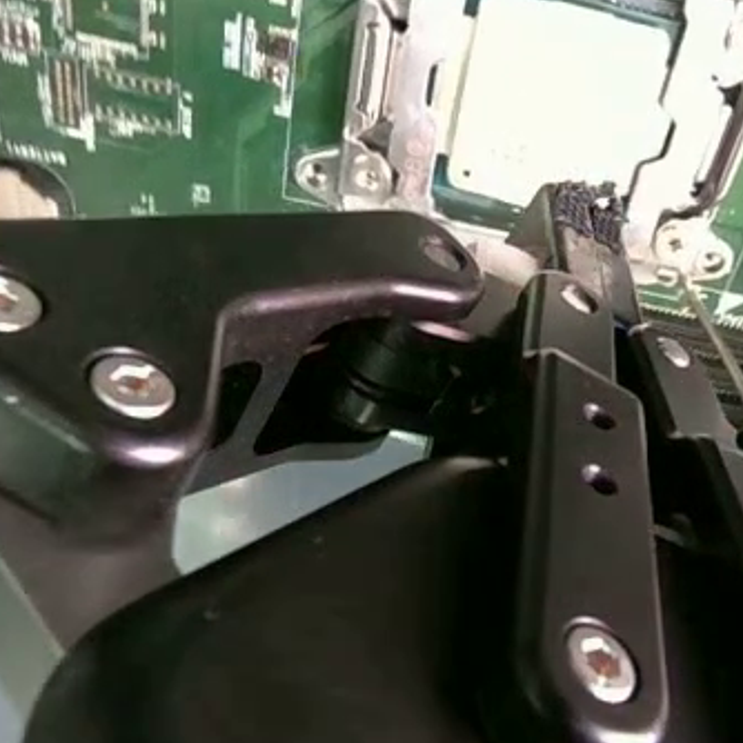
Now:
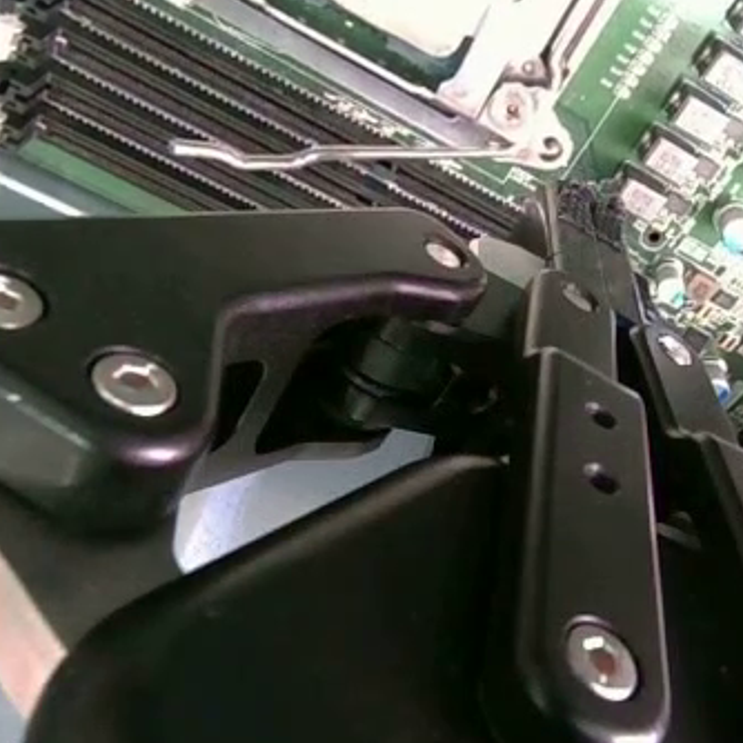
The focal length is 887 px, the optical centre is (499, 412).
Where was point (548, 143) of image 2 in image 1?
[709, 257]
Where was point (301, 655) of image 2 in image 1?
on the gripper
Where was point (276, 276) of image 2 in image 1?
on the gripper
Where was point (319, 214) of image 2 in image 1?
on the gripper
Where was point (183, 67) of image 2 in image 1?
hidden
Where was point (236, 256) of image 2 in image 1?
on the gripper
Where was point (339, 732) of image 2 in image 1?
on the gripper
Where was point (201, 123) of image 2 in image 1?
hidden
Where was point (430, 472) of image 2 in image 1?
on the gripper
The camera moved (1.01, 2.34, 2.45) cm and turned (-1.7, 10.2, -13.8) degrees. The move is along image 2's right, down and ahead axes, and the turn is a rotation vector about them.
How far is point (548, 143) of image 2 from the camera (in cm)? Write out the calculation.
Match in image 1: (709, 257)
Lens distortion: small
With the camera's turn undone = (709, 257) rotated by (1.7, -10.2, 13.8) degrees = (582, 270)
Shift in y = 270 - 143 = 127 px
Pixels from centre = 270 - 412 = -142 px
Depth = (focal length * move down - pixels from centre * move ahead) / shift = (887 * 2.34 - (-142) * 2.45) / 127 = (2075.58 - (-347.9)) / 127 = 2423.48 / 127 = 19.1 cm
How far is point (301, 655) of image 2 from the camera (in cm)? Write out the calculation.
Match in image 1: it moves with the camera, so can't triangulate
Depth ~ 6.6 cm
